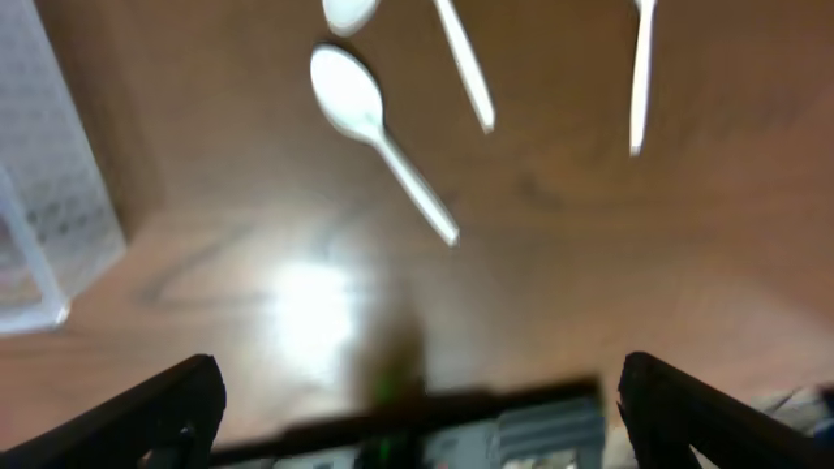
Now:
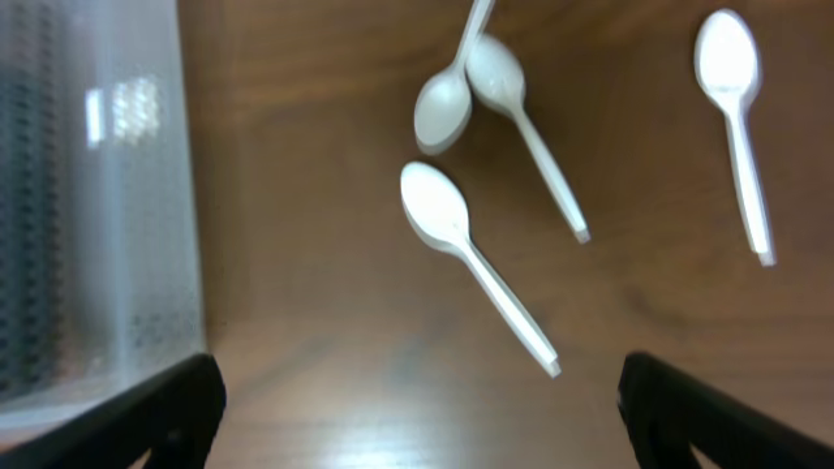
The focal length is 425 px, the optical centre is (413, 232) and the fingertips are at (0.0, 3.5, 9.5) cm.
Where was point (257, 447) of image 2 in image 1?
[192, 319]
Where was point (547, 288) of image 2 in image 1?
[454, 173]
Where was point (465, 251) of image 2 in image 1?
[377, 141]
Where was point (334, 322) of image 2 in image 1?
[253, 207]
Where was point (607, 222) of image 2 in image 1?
[514, 111]
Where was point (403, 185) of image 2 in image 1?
[313, 72]
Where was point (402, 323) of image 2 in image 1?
[319, 206]
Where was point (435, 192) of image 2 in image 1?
[348, 80]
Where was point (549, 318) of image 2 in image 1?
[454, 198]
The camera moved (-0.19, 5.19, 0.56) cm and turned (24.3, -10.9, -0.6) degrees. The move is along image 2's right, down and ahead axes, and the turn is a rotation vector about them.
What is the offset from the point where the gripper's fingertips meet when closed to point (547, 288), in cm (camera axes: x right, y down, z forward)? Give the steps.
Match in image 1: (454, 173)
Lens distortion: small
Without the rotation = (454, 173) rotated by (-24.3, 10.9, 0.6) degrees = (542, 360)
Parallax in y = 360 - 288 = 72 px
Pixels from centre = 360 - 232 = 128 px
Depth = (focal length * move down - pixels from centre * move ahead) / parallax = (425 * 5.19 - 128 * 0.56) / 72 = (2205.75 - 71.68) / 72 = 2134.07 / 72 = 29.6 cm
Right of the camera = (x - centre x) * depth / focal length = (547 - 413) * 29.6 / 425 = 9.3 cm
Down from the camera = (y - centre y) * depth / focal length = (288 - 232) * 29.6 / 425 = 3.9 cm
Offset = (right, down, depth) - fingertips = (9.3, 3.9, 29.6) - (0.0, 3.5, 9.5) = (9.3, 0.4, 20.1) cm
Between the fingers? no
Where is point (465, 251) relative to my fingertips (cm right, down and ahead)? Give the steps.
Match in image 1: (377, 141)
Lens distortion: small
Without the rotation = (377, 141) rotated by (-24.3, 10.9, 0.6) degrees = (459, 325)
Parallax in y = 325 - 251 = 74 px
Pixels from centre = 325 - 232 = 93 px
Depth = (focal length * move down - pixels from centre * move ahead) / parallax = (425 * 5.19 - 93 * 0.56) / 74 = (2205.75 - 52.08) / 74 = 2153.67 / 74 = 29.1 cm
Right of the camera = (x - centre x) * depth / focal length = (465 - 413) * 29.1 / 425 = 3.6 cm
Down from the camera = (y - centre y) * depth / focal length = (251 - 232) * 29.1 / 425 = 1.3 cm
Offset = (right, down, depth) - fingertips = (3.6, 1.3, 29.1) - (0.0, 3.5, 9.5) = (3.6, -2.2, 19.6) cm
Between the fingers? no
